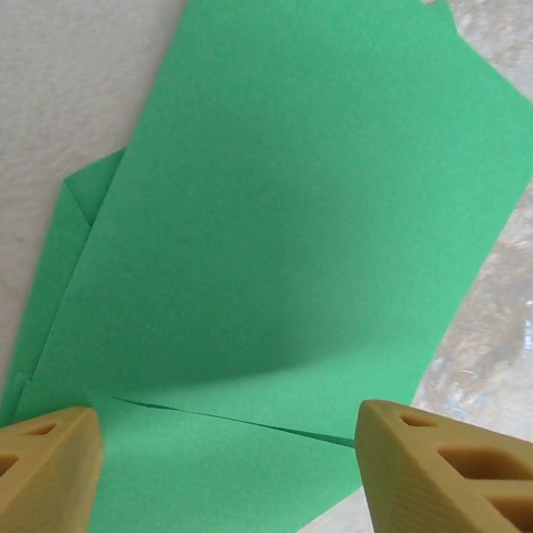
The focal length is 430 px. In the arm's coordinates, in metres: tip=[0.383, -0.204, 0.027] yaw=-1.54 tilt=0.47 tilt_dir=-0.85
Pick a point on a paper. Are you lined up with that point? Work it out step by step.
Paper: pixel (291, 245)
Going straight down, the gripper lands at: (209, 402)
Error right in the image ≈ 0.020 m
Error up in the image ≈ 0.036 m
Image right, in the arm's axes = (cos(yaw), sin(yaw)) = (cos(-1.54), sin(-1.54)) = (0.031, -1.000)
Image up, in the arm's axes = (-sin(yaw), cos(yaw)) = (1.000, 0.031)
Move = error right × image right + error up × image up = 0.020 × (0.031, -1.000) + 0.036 × (1.000, 0.031) = (0.037, -0.019) m
Target = tip + move = (0.383, -0.204) + (0.037, -0.019) = (0.420, -0.223) m
Length of the move = √(0.037² + (-0.019)²) = 0.042 m
Lined up (within 0.02 m)? 0.042 ≥ 0.02, so no
